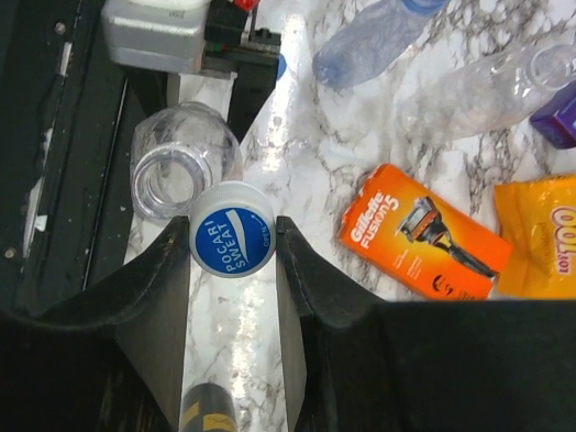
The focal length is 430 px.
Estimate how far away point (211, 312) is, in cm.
45.9
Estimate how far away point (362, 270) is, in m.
0.48
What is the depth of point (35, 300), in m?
0.44
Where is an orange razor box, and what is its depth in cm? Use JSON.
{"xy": [397, 225], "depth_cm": 46.6}
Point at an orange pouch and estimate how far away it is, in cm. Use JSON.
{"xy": [543, 212], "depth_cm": 44.5}
